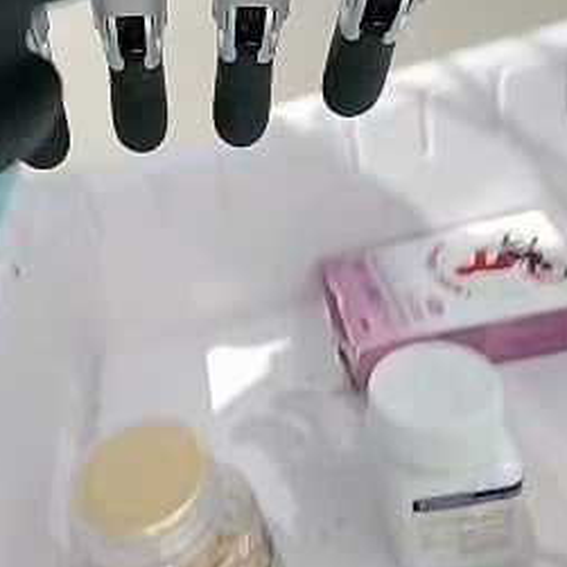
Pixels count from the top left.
If someone looked at this image through the back of the sheet, on which side of the tan lid would they see the white bottle at (443, 452), left or right? Answer: left
If someone who confuses left with right were asked to point at the object on the left here, which would they point at, the tan lid or the white bottle at (443, 452)? Answer: the white bottle
